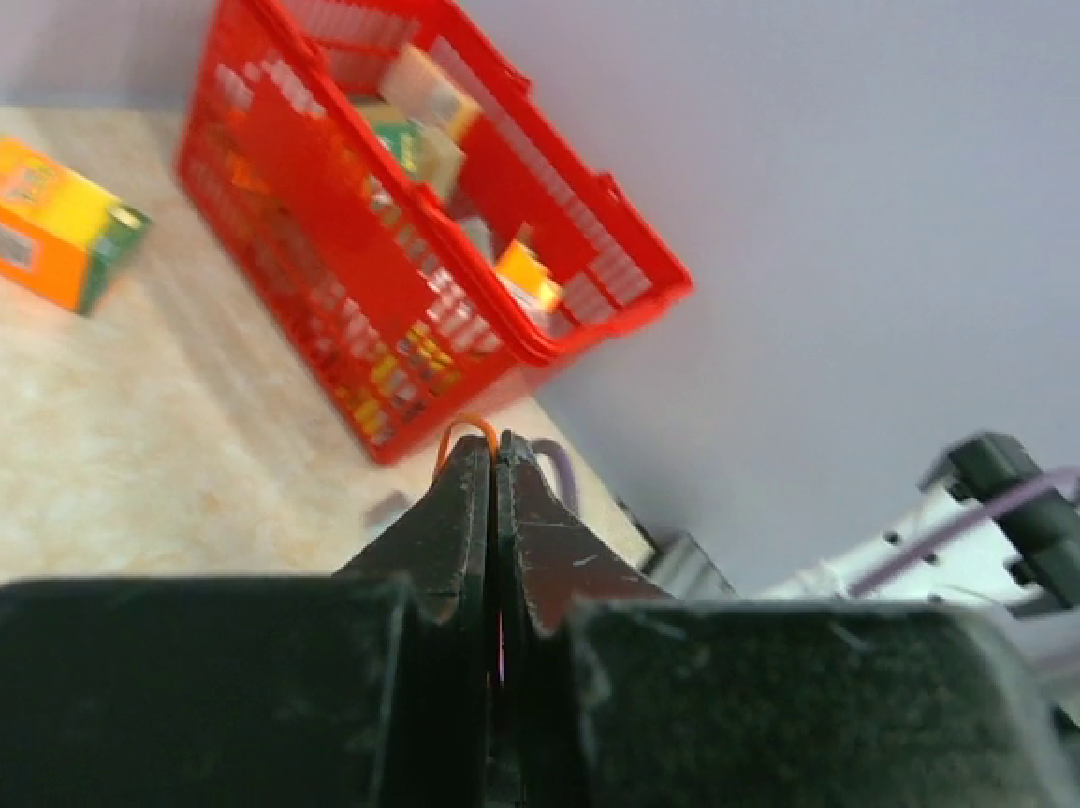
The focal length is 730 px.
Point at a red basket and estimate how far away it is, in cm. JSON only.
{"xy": [403, 322], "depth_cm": 58.7}
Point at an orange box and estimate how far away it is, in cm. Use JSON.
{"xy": [21, 214], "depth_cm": 52.4}
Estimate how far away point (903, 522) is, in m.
0.400
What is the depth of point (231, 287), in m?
0.697
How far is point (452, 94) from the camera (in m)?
0.804
